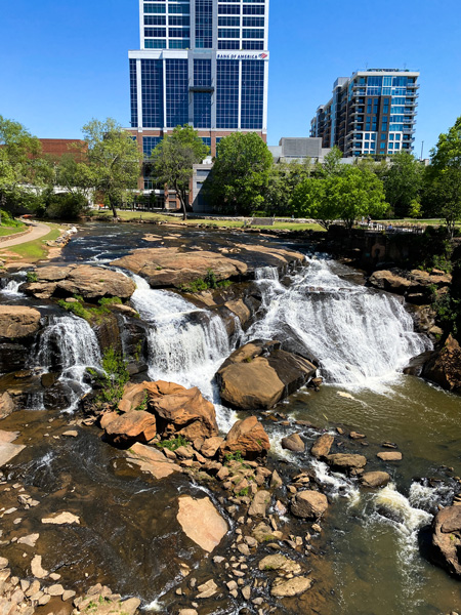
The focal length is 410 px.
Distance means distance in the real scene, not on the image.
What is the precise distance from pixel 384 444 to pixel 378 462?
1158 mm

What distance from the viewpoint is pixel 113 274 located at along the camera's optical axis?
21.1m

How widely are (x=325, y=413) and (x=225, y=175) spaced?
194ft

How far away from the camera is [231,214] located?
7000 cm

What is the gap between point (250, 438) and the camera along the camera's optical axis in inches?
473

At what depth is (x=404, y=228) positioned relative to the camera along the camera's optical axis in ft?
119

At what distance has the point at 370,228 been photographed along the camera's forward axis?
41.2m

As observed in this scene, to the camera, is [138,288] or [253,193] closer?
[138,288]

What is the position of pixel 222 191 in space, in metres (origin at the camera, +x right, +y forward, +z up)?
(-1.27, 67.44, 19.22)

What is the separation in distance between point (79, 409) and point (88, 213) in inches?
2015

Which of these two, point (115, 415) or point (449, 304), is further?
point (449, 304)

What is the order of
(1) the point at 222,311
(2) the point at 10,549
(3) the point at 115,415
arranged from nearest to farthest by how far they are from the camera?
(2) the point at 10,549 → (3) the point at 115,415 → (1) the point at 222,311

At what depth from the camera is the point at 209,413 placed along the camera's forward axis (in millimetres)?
13219

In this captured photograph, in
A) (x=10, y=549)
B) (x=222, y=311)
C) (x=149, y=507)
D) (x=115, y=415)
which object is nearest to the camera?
(x=10, y=549)

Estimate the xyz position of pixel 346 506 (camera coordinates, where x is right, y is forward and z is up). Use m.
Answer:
(3.01, 10.55, -5.16)

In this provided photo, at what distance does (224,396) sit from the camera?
51.8ft

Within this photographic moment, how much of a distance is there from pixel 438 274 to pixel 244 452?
21732 mm

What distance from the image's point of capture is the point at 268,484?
11148 mm

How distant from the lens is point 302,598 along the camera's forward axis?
25.6 feet

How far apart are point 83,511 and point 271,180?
2593 inches

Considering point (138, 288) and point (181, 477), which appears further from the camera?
point (138, 288)

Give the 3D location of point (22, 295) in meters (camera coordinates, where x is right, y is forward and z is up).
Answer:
(-9.88, 19.33, 0.56)

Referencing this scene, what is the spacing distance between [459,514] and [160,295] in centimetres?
1628
